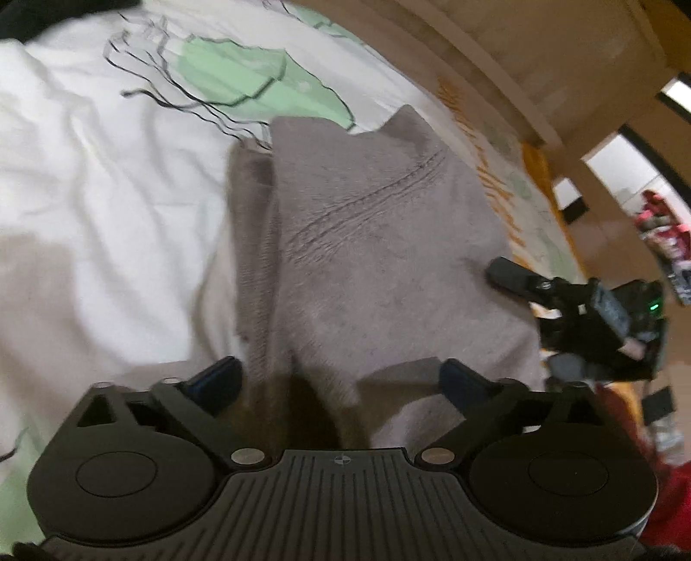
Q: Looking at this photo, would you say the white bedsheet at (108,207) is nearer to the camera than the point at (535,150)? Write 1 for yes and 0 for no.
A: 1
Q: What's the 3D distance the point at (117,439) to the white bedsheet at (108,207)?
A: 0.112 meters
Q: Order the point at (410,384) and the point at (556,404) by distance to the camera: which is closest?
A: the point at (556,404)
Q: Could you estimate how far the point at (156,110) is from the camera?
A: 0.161 meters
